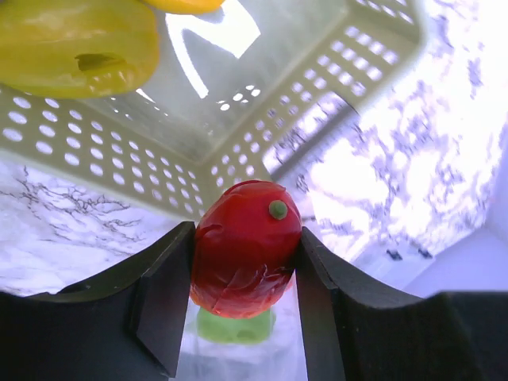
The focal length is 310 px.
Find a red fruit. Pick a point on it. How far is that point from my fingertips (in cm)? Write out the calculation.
Where the fingertips would meet: pixel (242, 233), depth ≈ 14.9 cm
Red fruit: pixel (249, 232), depth ≈ 12.1 cm
Forward = object depth - fingertip depth = 12.1 - 14.9 = -2.8 cm
Right of the fingertips ≈ 0.4 cm
Down from the fingertips ≈ -0.4 cm
Distance = √(forward² + right² + down²) = √((-2.8)² + 0.4² + (-0.4)²) = 2.9 cm
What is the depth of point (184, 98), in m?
0.253
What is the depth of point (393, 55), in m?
0.203
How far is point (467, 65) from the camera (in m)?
0.352
